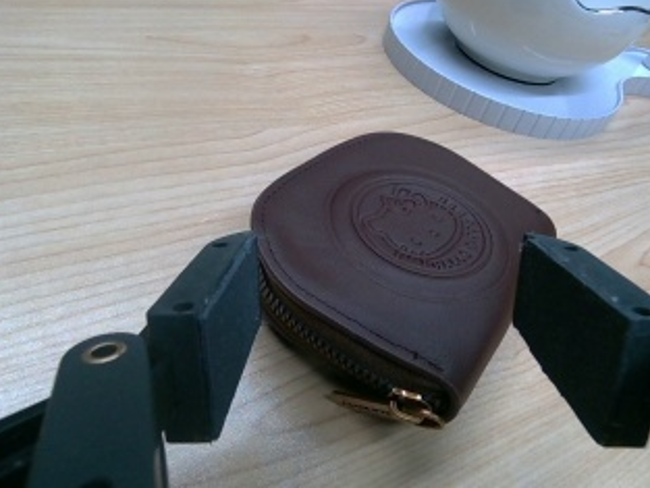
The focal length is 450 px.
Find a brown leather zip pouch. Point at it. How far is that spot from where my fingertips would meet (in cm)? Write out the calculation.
Where the fingertips would meet: at (383, 269), depth ~ 11.4 cm
Brown leather zip pouch: at (391, 227), depth ~ 14.7 cm
Forward = object depth - fingertip depth = 14.7 - 11.4 = 3.3 cm
Right of the fingertips ~ 0.5 cm
Down from the fingertips ~ -1.1 cm
Distance = sqrt(forward**2 + right**2 + down**2) = sqrt(3.3**2 + 0.5**2 + (-1.1)**2) = 3.5 cm
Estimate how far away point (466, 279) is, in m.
0.137
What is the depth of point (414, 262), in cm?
13.8
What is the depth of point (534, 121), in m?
0.263
